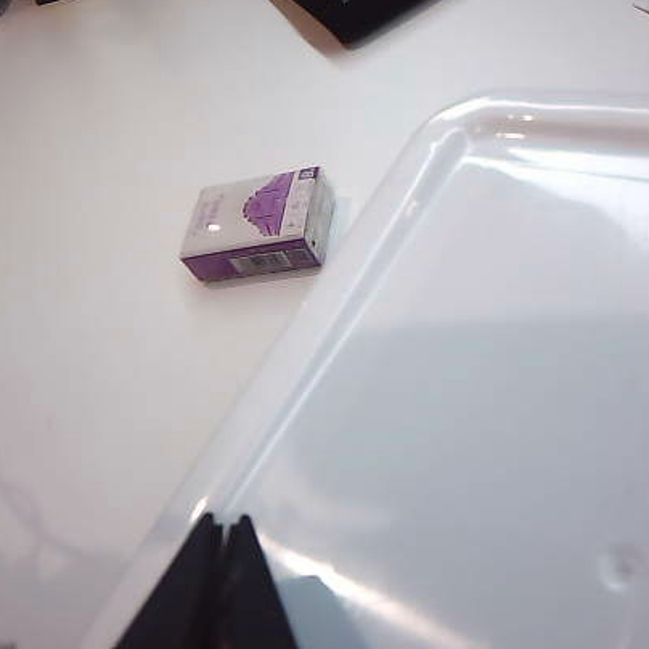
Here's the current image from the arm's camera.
Prompt: Is the white-and-purple box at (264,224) on the gripper's line, within 0.047 metres?
Response: no

Prompt: How much farther forward along the tool axis is the white-and-purple box than the fingertips (metres)? Use a full sentence.
Response: The approach-axis offset between the TCP and the white-and-purple box is 0.271 metres.

